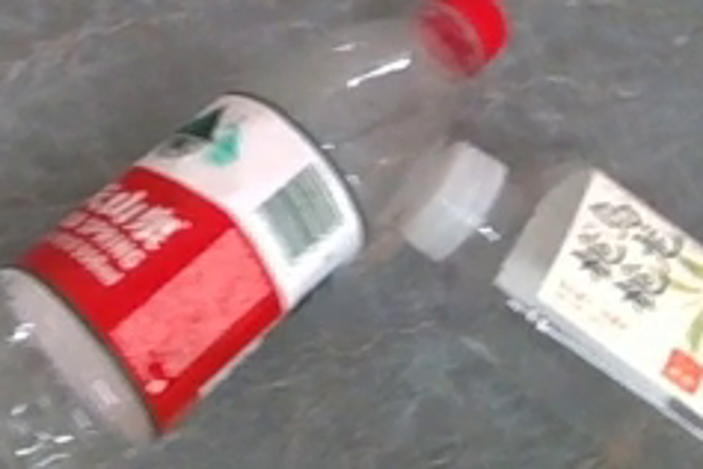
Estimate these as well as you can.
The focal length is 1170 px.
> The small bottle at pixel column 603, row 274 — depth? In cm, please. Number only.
37.9
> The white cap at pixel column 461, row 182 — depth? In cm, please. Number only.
38.4
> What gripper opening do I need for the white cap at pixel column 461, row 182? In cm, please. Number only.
2.6
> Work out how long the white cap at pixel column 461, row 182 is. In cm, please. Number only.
3.9
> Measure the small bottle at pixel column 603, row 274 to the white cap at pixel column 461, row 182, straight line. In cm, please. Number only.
5.4
